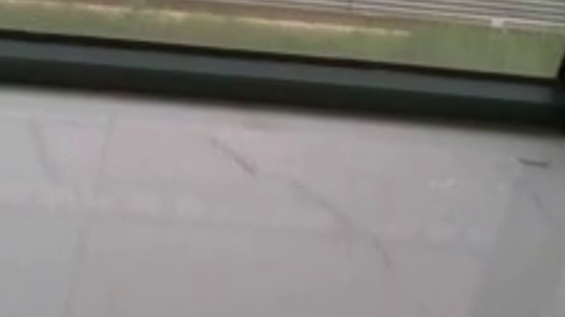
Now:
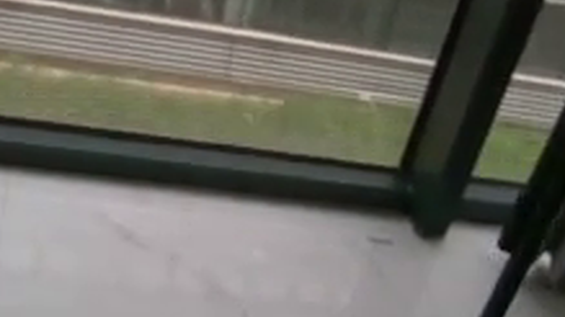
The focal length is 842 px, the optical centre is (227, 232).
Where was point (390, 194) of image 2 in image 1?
[548, 109]
